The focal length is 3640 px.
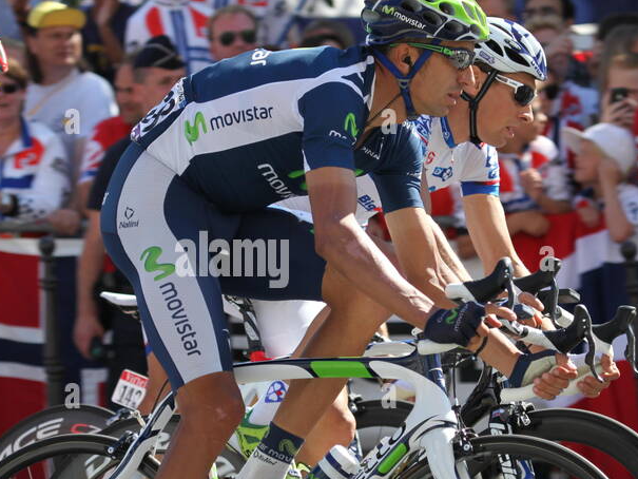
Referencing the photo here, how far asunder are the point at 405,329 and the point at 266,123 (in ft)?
21.5

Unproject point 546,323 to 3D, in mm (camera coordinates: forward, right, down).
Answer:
(9475, 591, 218)

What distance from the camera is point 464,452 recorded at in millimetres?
9667

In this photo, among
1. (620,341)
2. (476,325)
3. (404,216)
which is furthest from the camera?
(620,341)

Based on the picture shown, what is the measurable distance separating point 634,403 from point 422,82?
6.19 meters

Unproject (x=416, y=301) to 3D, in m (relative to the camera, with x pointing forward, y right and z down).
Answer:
(9.16, 0.24, 0.16)

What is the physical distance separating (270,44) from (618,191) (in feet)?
14.9

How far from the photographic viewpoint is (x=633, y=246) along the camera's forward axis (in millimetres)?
15711

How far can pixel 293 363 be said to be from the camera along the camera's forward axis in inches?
396

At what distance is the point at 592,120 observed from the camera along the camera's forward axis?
1799 centimetres

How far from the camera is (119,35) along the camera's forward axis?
66.9 feet

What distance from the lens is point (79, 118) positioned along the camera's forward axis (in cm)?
1821

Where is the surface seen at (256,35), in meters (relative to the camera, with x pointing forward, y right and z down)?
(18.08, -0.31, -1.01)

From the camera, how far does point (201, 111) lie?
10027 mm

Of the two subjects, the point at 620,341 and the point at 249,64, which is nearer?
the point at 249,64

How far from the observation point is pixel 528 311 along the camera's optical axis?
30.9 ft

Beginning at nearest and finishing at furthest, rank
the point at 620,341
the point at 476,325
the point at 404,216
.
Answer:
the point at 476,325
the point at 404,216
the point at 620,341

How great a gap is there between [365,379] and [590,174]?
20.8ft

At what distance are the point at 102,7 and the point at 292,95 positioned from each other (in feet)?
36.1

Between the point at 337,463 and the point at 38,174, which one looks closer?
the point at 337,463

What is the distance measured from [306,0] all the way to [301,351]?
1020cm

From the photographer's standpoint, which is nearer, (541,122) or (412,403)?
(412,403)

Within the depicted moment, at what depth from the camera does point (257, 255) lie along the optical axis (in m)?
10.9
